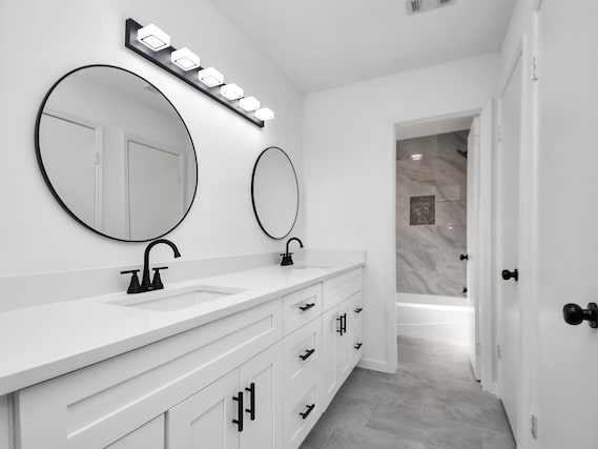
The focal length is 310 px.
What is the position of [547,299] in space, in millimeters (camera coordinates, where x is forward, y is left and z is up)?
(1257, -977, -295)

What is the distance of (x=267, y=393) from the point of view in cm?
121

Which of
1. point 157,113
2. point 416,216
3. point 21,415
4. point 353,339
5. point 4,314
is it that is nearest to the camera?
point 21,415

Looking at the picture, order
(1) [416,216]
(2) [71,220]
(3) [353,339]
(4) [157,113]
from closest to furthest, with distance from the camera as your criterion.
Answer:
1. (2) [71,220]
2. (4) [157,113]
3. (3) [353,339]
4. (1) [416,216]

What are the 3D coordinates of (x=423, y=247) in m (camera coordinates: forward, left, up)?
(4.17, -1.63, -0.31)

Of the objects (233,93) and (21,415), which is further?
(233,93)

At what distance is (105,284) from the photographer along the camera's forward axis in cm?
122

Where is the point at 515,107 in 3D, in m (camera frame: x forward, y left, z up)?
(1.74, -1.18, 0.64)

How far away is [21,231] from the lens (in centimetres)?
99

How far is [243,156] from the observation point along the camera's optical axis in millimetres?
2076

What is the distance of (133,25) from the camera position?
1.34 metres

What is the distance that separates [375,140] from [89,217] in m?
2.17

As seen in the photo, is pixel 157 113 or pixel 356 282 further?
pixel 356 282

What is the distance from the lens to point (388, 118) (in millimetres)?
2616

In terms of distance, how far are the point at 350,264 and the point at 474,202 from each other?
1.13 m

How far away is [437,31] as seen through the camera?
2.07 metres

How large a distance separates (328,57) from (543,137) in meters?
1.60

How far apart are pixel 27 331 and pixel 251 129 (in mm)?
1714

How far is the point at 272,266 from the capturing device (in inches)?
91.0

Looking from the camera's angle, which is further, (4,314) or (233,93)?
(233,93)

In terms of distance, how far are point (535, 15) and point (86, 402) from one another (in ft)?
6.89

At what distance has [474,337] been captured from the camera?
99.3 inches

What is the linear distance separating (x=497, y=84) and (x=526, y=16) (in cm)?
80
